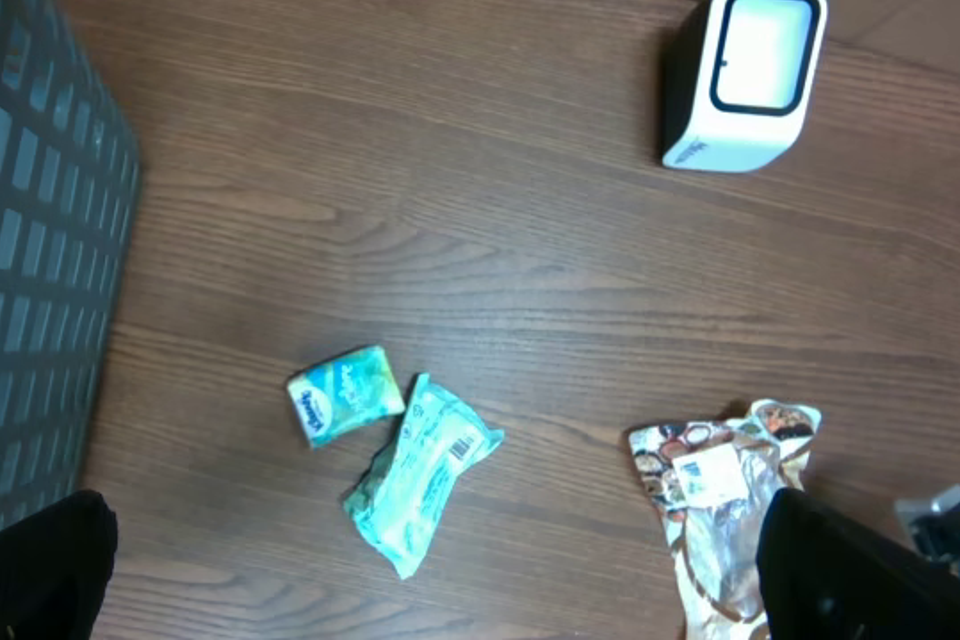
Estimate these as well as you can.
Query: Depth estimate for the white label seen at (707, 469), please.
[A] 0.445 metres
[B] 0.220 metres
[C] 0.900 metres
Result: A
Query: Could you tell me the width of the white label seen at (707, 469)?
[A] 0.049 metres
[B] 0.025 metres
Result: A
